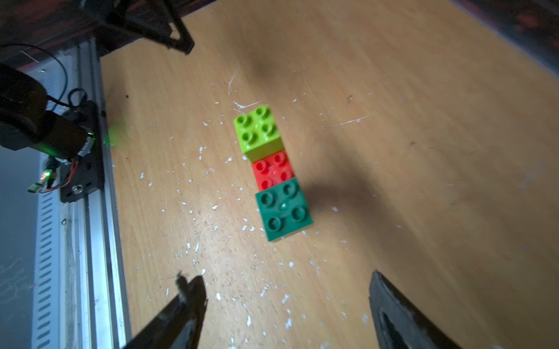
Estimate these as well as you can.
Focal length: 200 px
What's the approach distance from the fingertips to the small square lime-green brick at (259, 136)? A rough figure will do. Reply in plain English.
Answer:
Along the gripper's pointing direction, the small square lime-green brick at (259, 136) lies ahead of the fingertips by 9 cm.
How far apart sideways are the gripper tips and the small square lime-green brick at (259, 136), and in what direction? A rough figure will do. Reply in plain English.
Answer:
Taken left-right from the claw, the small square lime-green brick at (259, 136) is located 2 cm to the left.
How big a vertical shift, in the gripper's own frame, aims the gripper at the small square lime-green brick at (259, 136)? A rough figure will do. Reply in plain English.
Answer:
In the tool frame, the up-or-down offset from the tool line to the small square lime-green brick at (259, 136) is 4 cm up.
